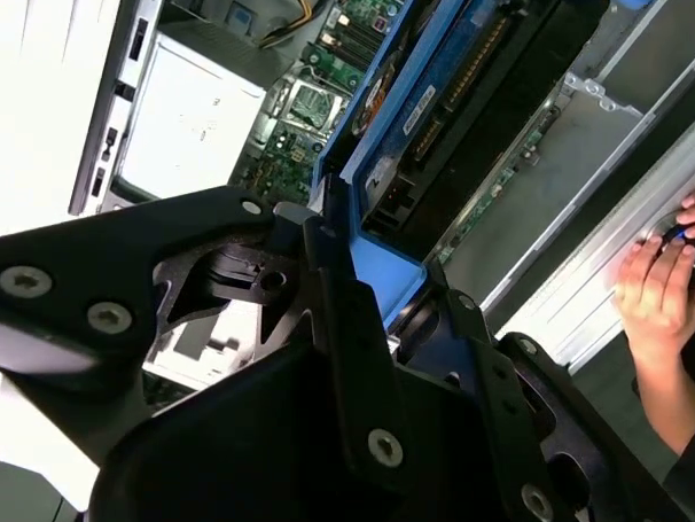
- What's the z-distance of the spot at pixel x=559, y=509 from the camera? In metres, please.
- 0.073 m
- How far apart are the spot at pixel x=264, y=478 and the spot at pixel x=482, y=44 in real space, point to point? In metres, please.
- 0.109 m
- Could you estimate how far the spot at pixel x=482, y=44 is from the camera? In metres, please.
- 0.114 m
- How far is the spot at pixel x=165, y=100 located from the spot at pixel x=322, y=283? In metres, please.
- 0.282 m
